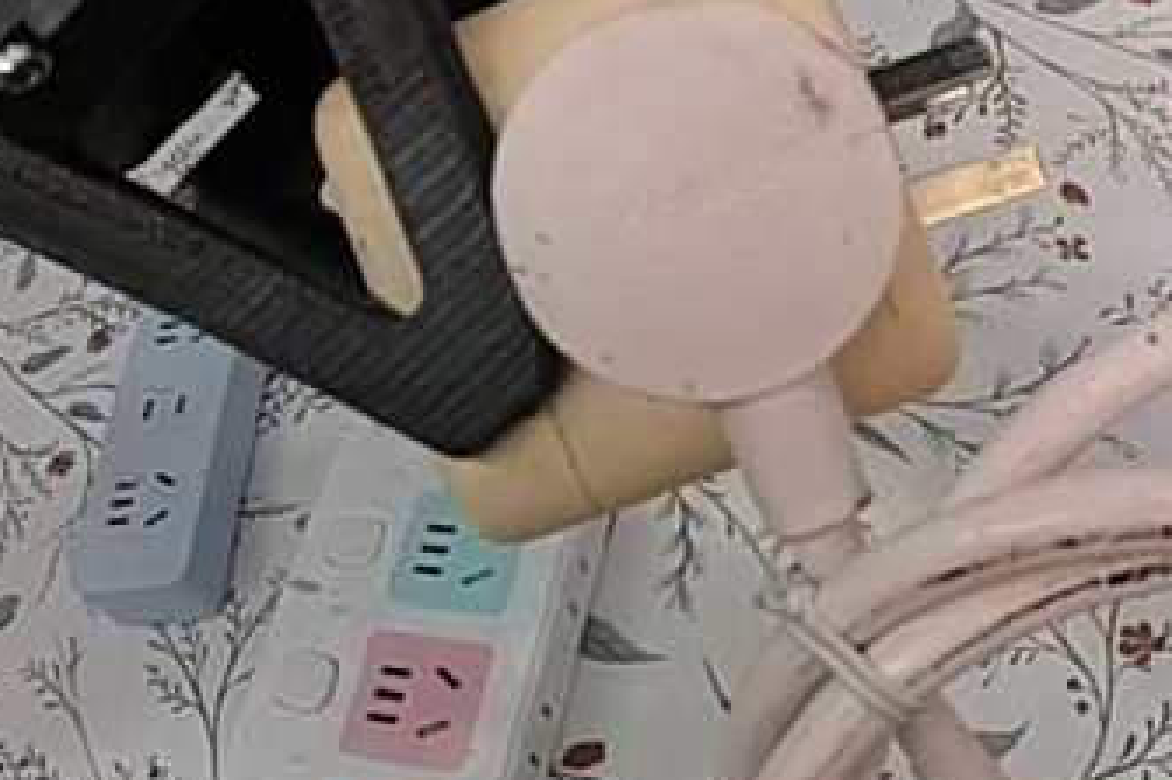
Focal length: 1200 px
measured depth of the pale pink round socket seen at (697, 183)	3.8 inches
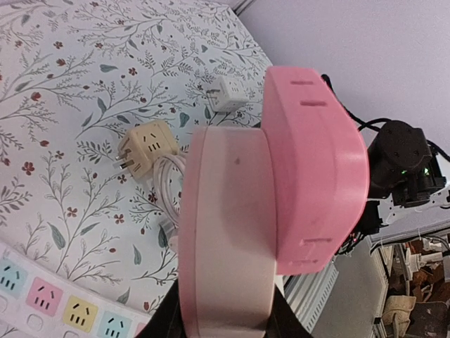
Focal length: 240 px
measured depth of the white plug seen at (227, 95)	16.8 inches
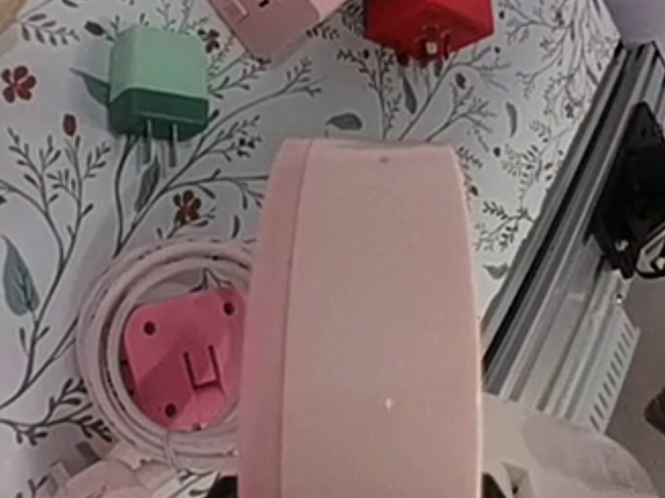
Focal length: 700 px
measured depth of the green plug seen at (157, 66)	11.6 inches
